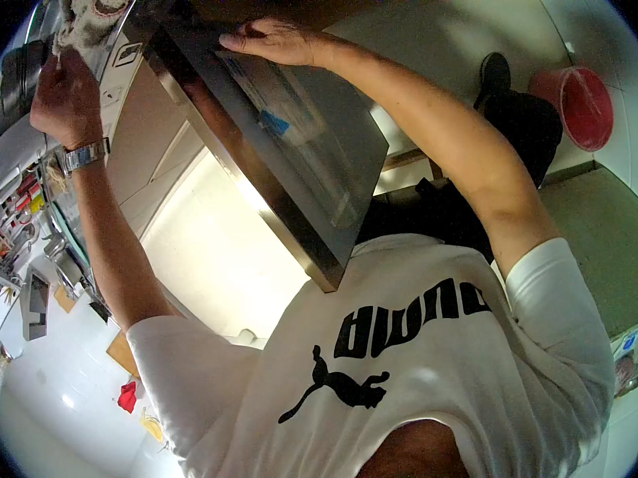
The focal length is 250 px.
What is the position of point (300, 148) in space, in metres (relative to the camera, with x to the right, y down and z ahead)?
(-0.025, -0.117, 0.302)

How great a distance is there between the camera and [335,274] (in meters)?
0.307

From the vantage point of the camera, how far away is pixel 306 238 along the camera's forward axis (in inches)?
11.18

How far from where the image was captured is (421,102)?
191mm

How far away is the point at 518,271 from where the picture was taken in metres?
0.150

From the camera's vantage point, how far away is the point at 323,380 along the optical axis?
209 mm

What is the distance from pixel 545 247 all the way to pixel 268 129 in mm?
314

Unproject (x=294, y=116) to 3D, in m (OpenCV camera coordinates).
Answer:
(-0.033, -0.167, 0.304)

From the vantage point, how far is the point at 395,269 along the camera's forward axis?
32.3 cm

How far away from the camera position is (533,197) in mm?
156

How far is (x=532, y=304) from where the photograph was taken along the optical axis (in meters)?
0.132

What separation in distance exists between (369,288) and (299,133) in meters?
0.223

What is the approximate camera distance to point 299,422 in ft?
0.588

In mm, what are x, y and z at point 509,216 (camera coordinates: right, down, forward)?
(169, -22, 169)

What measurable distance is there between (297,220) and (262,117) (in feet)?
0.453
